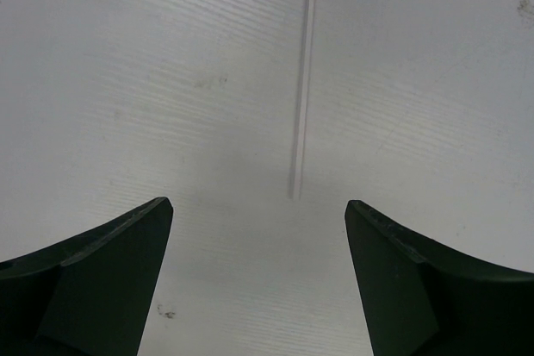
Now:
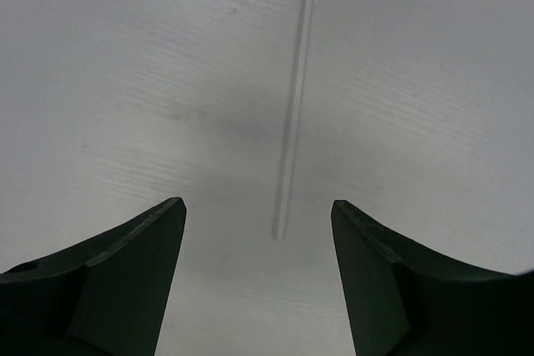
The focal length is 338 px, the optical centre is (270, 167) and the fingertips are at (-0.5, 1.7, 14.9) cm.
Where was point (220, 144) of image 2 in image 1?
[239, 108]
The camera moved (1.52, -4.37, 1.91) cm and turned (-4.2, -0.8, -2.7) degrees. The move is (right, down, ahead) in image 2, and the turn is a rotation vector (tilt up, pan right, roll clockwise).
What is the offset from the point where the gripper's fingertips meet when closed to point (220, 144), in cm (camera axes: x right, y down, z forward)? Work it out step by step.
Same point in image 1: (239, 108)
Lens distortion: small
Without the rotation = (239, 108) rotated by (4.2, 0.8, 2.7) degrees = (247, 81)
Shift in y = 81 - 144 = -63 px
Pixels from centre = 81 - 167 = -86 px
Depth = (focal length * move down - pixels from centre * move ahead) / shift = (338 * (-4.37) - (-86) * 1.91) / (-63) = (-1477.06 - (-164.26)) / (-63) = -1312.8 / (-63) = 20.8 cm
Right of the camera = (x - centre x) * depth / focal length = (220 - 270) * 20.8 / 338 = -3.1 cm
Down from the camera = (y - centre y) * depth / focal length = (144 - 167) * 20.8 / 338 = -1.4 cm
From the fingertips = (right, down, depth) - fingertips = (-3.1, -1.4, 20.8) - (-0.5, 1.7, 14.9) = (-2.6, -3.1, 5.9) cm
Between the fingers? no
